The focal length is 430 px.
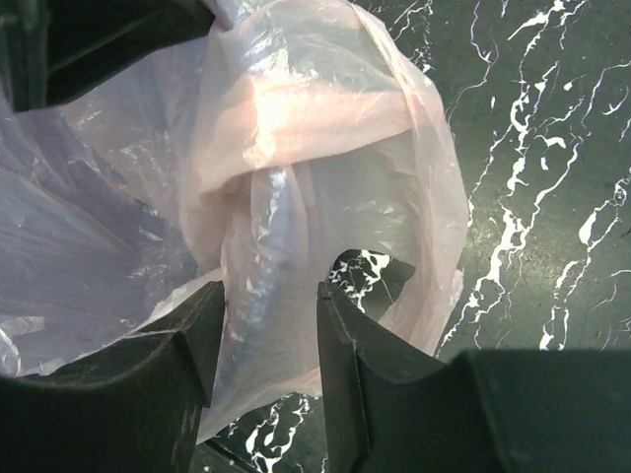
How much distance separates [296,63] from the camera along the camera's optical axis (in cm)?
14.5

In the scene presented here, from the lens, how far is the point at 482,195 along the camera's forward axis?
387mm

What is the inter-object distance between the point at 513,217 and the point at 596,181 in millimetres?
70

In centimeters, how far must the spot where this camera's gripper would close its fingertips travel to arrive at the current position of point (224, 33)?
9.4

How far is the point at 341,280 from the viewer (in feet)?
1.35

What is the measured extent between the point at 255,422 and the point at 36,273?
25.7 cm

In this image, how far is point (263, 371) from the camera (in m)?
0.16

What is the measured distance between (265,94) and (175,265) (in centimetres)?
21.5

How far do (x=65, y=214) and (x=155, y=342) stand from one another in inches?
9.03

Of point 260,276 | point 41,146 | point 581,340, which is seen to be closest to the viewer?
point 260,276

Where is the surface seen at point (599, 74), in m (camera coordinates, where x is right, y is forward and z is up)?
(0.238, 0.371, 0.136)

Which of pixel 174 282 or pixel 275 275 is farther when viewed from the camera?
pixel 174 282

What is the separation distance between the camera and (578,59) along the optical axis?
0.38 meters

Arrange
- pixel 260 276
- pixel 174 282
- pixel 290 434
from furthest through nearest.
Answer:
pixel 290 434 → pixel 174 282 → pixel 260 276

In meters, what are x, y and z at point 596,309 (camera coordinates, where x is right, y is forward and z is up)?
(0.232, 0.364, -0.061)

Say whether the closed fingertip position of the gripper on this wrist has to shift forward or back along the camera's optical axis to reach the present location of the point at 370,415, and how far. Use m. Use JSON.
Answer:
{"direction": "back", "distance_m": 0.091}

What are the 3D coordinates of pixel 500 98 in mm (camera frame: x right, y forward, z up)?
(162, 387, 122)

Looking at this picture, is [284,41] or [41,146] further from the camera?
[41,146]

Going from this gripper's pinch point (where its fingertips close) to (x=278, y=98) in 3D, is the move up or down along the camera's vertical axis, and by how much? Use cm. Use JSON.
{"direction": "up", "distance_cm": 6.5}

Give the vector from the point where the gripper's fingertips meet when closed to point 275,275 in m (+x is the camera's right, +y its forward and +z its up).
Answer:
(0.004, -0.009, 0.006)

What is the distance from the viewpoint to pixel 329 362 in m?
0.11

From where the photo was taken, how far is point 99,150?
260mm

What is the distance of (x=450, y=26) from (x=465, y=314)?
0.26 metres

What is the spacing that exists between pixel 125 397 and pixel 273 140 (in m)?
0.09

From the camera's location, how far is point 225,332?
0.15m

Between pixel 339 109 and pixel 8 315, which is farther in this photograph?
pixel 8 315

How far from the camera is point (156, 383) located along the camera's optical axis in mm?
73
